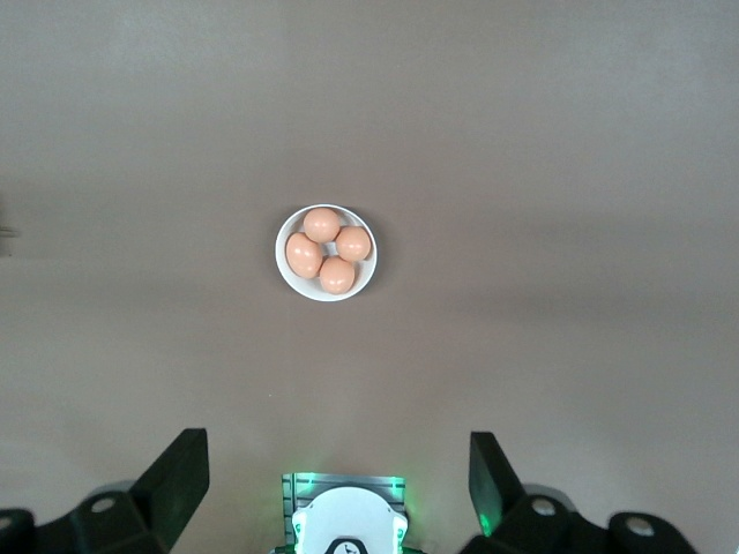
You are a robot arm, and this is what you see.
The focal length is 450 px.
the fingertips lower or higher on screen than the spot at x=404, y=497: higher
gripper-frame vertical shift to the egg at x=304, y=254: 4.6 centimetres up
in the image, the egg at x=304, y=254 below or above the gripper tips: above
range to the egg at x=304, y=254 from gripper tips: 37.9 centimetres
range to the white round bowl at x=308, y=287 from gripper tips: 39.3 centimetres
